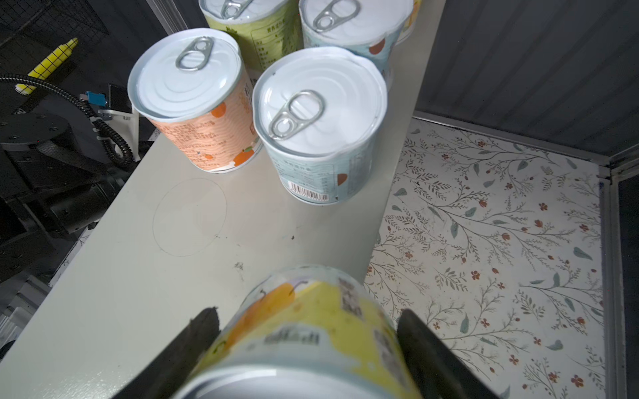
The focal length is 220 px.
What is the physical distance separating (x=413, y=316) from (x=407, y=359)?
1.5cm

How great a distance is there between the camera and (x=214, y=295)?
0.15 metres

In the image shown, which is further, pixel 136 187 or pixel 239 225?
pixel 136 187

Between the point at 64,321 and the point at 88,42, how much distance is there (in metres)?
0.50

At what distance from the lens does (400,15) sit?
0.461ft

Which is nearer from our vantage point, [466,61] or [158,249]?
[158,249]

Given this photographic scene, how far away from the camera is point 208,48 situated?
151 mm

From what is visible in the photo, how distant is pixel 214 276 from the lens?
157mm

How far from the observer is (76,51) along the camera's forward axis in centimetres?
39.9

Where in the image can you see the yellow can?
[311, 328]

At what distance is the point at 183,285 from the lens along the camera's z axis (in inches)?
6.19

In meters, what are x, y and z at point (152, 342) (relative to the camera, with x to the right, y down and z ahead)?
(-0.101, 0.091, 0.146)

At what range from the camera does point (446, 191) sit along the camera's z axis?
515 mm

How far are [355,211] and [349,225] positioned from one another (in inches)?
0.43

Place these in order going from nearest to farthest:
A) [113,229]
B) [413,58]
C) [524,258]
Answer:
[113,229]
[413,58]
[524,258]

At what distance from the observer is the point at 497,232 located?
47.1cm

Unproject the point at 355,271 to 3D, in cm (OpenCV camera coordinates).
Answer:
(3.1, 4.7, 14.7)

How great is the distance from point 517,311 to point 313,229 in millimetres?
502
